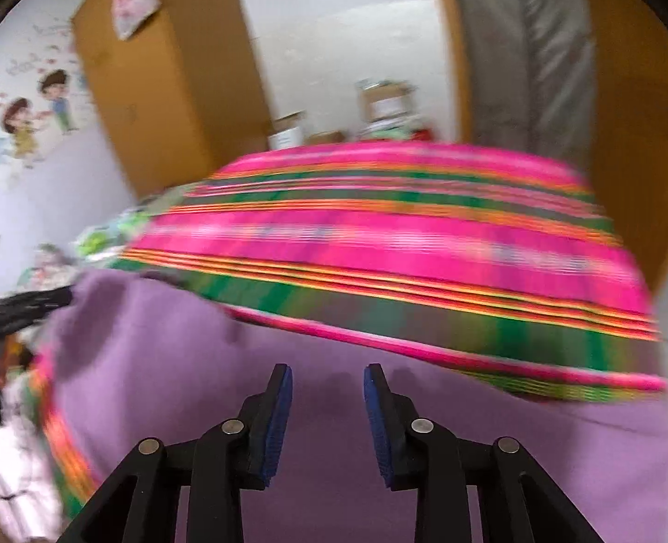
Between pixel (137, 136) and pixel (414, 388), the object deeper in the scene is pixel (137, 136).
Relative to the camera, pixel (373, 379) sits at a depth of 10 centimeters.
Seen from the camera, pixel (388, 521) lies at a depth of 10 centimeters.
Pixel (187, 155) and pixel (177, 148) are 7 centimeters apart.
